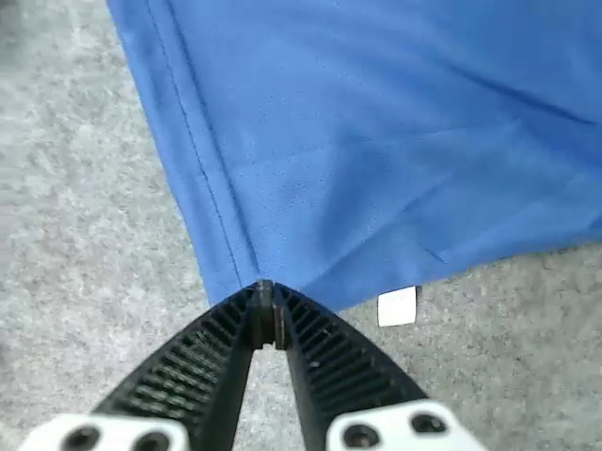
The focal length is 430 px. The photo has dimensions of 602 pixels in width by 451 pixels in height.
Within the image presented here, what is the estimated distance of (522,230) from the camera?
15.6 centimetres

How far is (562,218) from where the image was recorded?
0.506 ft

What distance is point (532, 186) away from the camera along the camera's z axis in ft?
0.500

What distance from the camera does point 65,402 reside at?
0.595ft

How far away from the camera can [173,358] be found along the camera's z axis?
0.307ft

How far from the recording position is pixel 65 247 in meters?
0.167

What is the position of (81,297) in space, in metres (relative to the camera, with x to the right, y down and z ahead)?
(-0.083, 0.030, 0.171)

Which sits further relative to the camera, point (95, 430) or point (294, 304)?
point (294, 304)

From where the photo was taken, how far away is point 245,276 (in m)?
0.158

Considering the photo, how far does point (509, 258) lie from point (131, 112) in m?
0.148

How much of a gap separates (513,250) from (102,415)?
0.143m

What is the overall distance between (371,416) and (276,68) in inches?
4.58

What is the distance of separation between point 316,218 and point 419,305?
53 millimetres

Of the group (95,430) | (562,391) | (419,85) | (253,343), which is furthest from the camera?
(562,391)

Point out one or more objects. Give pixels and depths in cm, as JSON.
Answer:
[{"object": "white tag", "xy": [397, 306], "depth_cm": 16.4}, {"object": "blue shirt", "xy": [375, 140], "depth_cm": 15.2}]

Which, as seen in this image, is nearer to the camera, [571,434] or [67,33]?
[67,33]

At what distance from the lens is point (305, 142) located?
0.153 metres

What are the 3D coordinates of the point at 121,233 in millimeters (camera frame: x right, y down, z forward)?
(-65, 5, 165)
